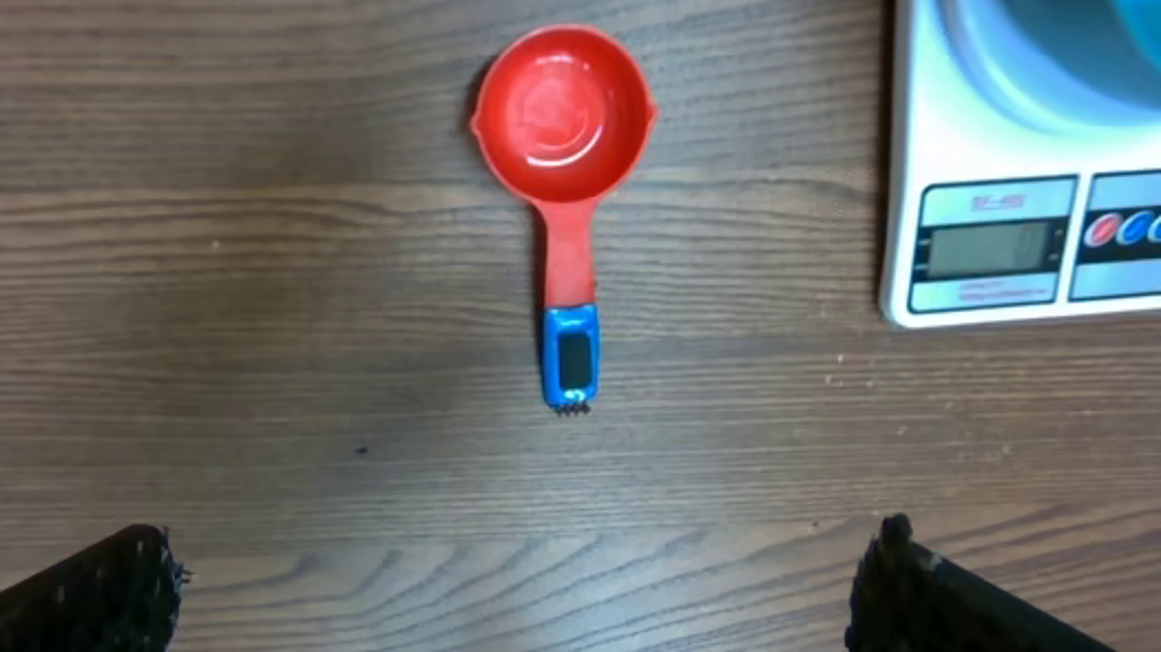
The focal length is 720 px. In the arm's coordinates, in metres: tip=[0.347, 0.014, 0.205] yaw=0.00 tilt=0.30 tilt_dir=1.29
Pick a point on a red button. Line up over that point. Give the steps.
Red button: at (1102, 233)
Spot straight below the gripper: (481, 309)
Gap right in the picture ≈ 0.261 m
Gap up in the picture ≈ 0.036 m
Picture right, in the arm's axes = (cos(yaw), sin(yaw)) = (cos(0.00), sin(0.00)) = (1.000, 0.000)
Picture up, in the arm's axes = (-sin(yaw), cos(yaw)) = (0.000, 1.000)
Move = gap right × picture right + gap up × picture up = 0.261 × (1.000, 0.000) + 0.036 × (0.000, 1.000) = (0.261, 0.036) m
New position = tip + move = (0.347, 0.014) + (0.261, 0.036) = (0.608, 0.050) m
Length of the move = √(0.261² + 0.036²) = 0.263 m
Lined up before the move (within 0.02 m)? 0.263 ≥ 0.02, so no
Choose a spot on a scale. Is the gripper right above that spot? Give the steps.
Scale: at (1062, 202)
Spot straight below the gripper: (481, 309)
Gap right in the picture ≈ 0.238 m
Gap up in the picture ≈ 0.048 m
Picture right, in the arm's axes = (cos(yaw), sin(yaw)) = (cos(0.00), sin(0.00)) = (1.000, 0.000)
Picture up, in the arm's axes = (-sin(yaw), cos(yaw)) = (0.000, 1.000)
Move = gap right × picture right + gap up × picture up = 0.238 × (1.000, 0.000) + 0.048 × (0.000, 1.000) = (0.238, 0.048) m
New position = tip + move = (0.347, 0.014) + (0.238, 0.048) = (0.585, 0.062) m
Length of the move = √(0.238² + 0.048²) = 0.243 m
Lined up (within 0.02 m)? 0.243 ≥ 0.02, so no
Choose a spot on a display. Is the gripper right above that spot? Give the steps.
Display: at (974, 248)
Spot straight below the gripper: (481, 309)
Gap right in the picture ≈ 0.203 m
Gap up in the picture ≈ 0.029 m
Picture right, in the arm's axes = (cos(yaw), sin(yaw)) = (cos(0.00), sin(0.00)) = (1.000, 0.000)
Picture up, in the arm's axes = (-sin(yaw), cos(yaw)) = (0.000, 1.000)
Move = gap right × picture right + gap up × picture up = 0.203 × (1.000, 0.000) + 0.029 × (0.000, 1.000) = (0.203, 0.029) m
New position = tip + move = (0.347, 0.014) + (0.203, 0.029) = (0.550, 0.043) m
Length of the move = √(0.203² + 0.029²) = 0.205 m
Lined up (within 0.02 m)? 0.205 ≥ 0.02, so no
